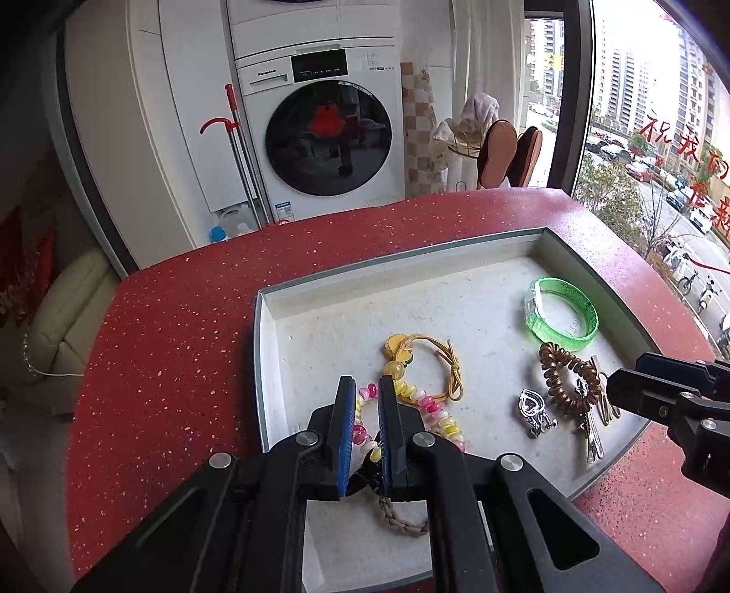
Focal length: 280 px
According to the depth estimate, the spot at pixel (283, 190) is 103.9 centimeters from the camera.
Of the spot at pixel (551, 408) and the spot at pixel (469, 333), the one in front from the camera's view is the spot at pixel (551, 408).
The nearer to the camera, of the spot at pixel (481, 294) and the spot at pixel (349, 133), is the spot at pixel (481, 294).
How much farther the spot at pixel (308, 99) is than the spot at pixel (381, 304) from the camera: 55.3 centimeters.
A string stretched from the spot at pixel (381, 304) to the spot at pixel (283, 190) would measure 100.7 centimeters.
